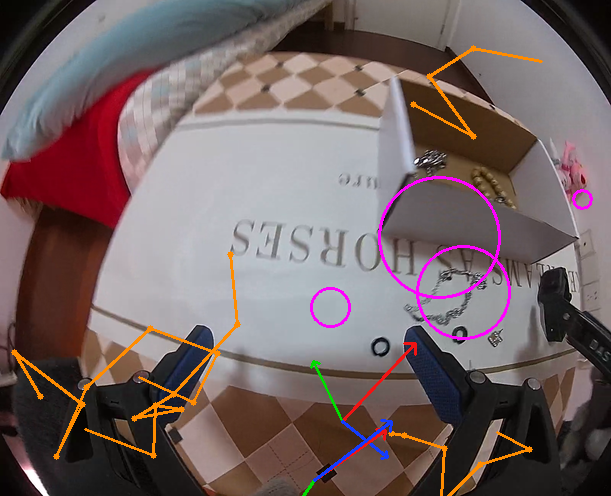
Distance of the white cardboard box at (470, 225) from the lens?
13.3 centimeters

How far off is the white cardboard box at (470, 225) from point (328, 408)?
15.8 centimeters

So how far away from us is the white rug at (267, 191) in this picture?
18.8 centimeters

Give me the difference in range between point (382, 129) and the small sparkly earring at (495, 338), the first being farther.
4.5 centimeters

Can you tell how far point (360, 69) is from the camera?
25.9 centimeters

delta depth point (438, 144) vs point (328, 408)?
6.1 centimeters

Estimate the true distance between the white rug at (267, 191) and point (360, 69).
26.3 centimeters

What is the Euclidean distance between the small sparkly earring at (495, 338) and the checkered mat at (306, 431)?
16.7 centimeters

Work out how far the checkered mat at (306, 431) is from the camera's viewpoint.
12.8 centimeters

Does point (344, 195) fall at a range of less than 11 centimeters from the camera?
Nope

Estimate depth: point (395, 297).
15.7 centimeters

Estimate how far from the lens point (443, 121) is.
16.8 centimeters

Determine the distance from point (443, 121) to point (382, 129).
6.4 centimeters

